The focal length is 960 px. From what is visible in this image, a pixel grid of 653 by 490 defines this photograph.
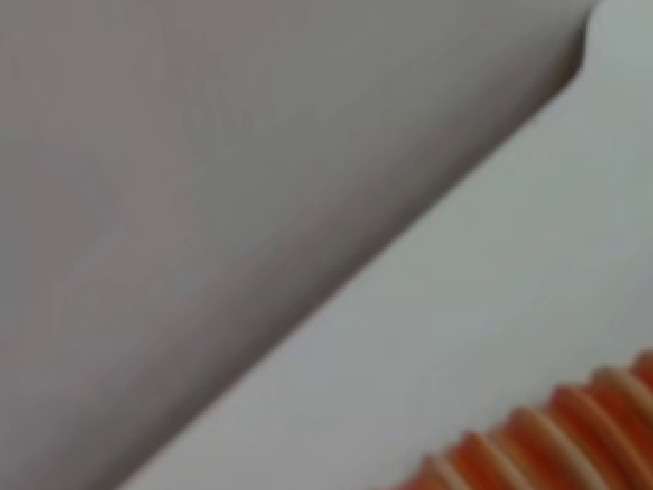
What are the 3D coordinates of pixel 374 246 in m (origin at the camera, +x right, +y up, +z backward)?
(0.022, -0.001, -0.434)

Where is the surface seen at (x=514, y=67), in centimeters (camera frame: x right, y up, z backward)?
(8.7, 8.2, -44.1)

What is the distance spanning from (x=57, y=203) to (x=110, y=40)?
2.03 inches

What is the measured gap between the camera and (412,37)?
0.37m

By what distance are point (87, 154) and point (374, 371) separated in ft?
0.44

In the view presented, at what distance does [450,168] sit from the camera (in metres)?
0.45

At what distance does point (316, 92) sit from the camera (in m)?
0.34

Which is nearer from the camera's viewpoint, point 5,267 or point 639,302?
point 5,267

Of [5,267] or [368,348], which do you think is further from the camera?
[368,348]

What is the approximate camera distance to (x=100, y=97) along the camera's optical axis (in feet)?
0.90

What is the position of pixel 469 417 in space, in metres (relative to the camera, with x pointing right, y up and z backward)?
(0.050, -0.060, -0.339)

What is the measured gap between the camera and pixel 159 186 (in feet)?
1.02

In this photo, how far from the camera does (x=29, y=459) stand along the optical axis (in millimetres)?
340

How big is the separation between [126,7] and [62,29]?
2.0cm

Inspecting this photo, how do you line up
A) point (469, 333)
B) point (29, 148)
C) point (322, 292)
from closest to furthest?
1. point (29, 148)
2. point (469, 333)
3. point (322, 292)

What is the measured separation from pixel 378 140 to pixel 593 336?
115 mm

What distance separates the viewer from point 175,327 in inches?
14.15

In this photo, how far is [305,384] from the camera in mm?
354

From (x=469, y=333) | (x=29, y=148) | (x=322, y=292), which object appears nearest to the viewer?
(x=29, y=148)

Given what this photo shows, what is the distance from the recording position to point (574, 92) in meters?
0.43

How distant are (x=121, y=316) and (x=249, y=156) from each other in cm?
7.0

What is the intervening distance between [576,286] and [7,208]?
0.684 feet

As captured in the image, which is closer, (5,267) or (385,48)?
(5,267)
